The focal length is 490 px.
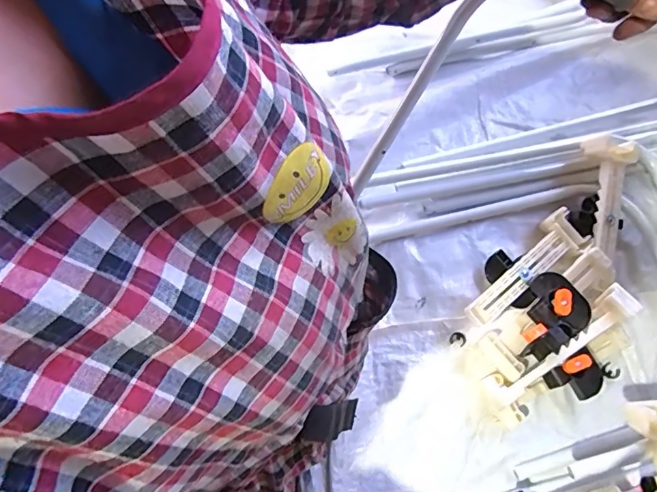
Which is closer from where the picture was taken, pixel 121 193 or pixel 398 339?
pixel 121 193

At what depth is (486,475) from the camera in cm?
56.2

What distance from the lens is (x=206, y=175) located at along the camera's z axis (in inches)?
6.46

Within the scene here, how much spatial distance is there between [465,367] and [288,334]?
436 mm

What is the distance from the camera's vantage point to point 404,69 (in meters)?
0.730

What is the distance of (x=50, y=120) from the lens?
0.127m

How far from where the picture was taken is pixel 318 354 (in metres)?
0.241

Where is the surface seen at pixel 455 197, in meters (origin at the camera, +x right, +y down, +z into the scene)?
(0.178, -0.067, 0.680)

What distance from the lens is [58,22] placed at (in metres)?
0.161

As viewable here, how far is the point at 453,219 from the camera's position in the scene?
66.7 cm

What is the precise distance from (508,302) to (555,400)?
0.131 meters

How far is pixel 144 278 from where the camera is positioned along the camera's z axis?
0.548 ft

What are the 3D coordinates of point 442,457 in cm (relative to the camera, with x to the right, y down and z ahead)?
(13.4, 24.8, 56.8)

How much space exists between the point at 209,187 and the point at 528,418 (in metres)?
0.541

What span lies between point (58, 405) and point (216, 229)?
81mm

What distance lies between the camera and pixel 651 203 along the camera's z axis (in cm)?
67.4

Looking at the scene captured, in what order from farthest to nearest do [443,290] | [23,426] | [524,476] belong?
1. [443,290]
2. [524,476]
3. [23,426]

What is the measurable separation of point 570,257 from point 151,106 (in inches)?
24.69

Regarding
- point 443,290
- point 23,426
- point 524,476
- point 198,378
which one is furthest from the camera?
point 443,290

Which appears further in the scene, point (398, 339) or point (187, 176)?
point (398, 339)

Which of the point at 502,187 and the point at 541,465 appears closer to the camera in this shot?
the point at 541,465

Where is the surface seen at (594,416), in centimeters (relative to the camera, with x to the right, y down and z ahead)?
(31.2, 20.0, 56.5)

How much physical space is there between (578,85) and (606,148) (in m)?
0.185
